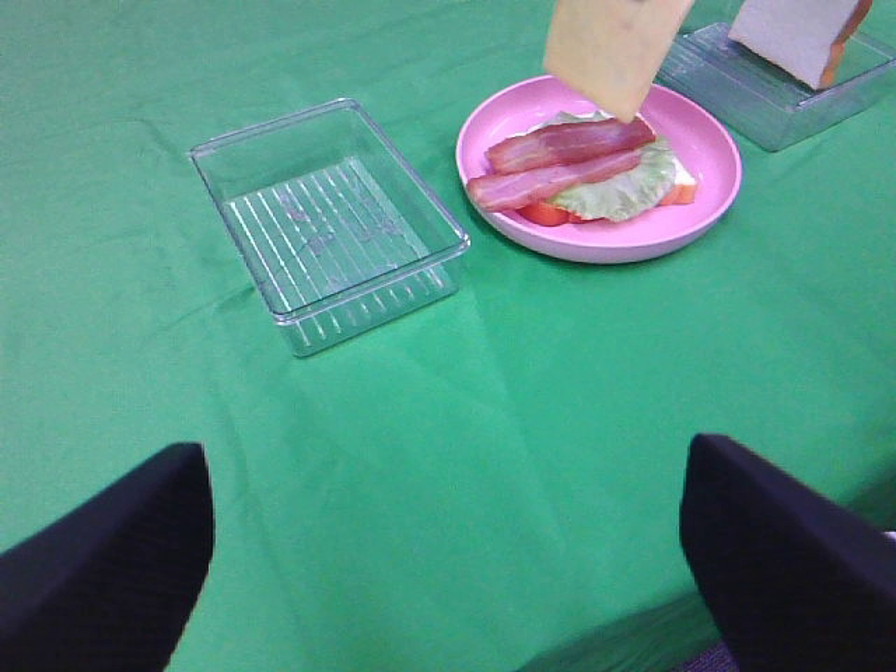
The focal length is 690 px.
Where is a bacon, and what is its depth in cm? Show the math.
Position in the image: (496, 192)
Edges: (471, 197), (627, 170)
Size in pixels = sqrt((627 - 471)^2 + (197 - 170)^2) = 158 px
Physical size ≈ 11.9 cm
Distance = focal length * physical size / size in pixels = 690 * 11.9 / 158 = 52.0 cm
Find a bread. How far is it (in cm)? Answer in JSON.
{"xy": [801, 35], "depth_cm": 61.0}
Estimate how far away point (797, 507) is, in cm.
9.2
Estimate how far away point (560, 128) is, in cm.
53.3
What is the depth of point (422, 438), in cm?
40.0
